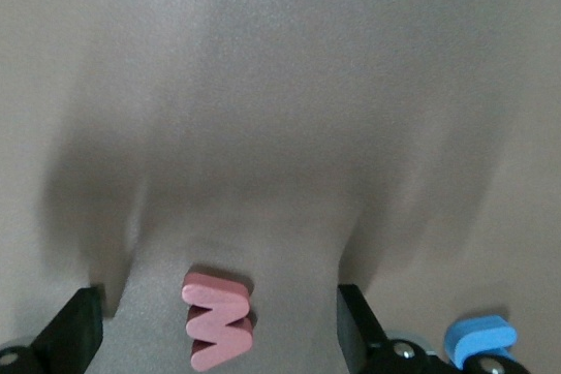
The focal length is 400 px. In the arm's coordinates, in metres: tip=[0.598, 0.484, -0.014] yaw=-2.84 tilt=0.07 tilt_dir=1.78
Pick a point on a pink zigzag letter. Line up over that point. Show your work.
Pink zigzag letter: at (221, 304)
Where the gripper would land: (219, 291)
Error right in the image: about 0.002 m
Error up in the image: about 0.008 m, after correcting for the viewing angle (in raw pixels, the point is below the landing spot)
Image right, in the arm's axes = (cos(yaw), sin(yaw)) = (cos(-2.84), sin(-2.84)) = (-0.955, -0.297)
Image up, in the arm's axes = (-sin(yaw), cos(yaw)) = (0.297, -0.955)
Move = error right * image right + error up * image up = 0.002 * (-0.955, -0.297) + 0.008 * (0.297, -0.955) = (0.000, -0.008) m
New position = tip + move = (0.598, 0.484) + (0.000, -0.008) = (0.598, 0.476) m
Length of the move = sqrt(0.000^2 + (-0.008)^2) = 0.008 m
Lined up before the move (within 0.02 m)? 0.008 < 0.02, so yes
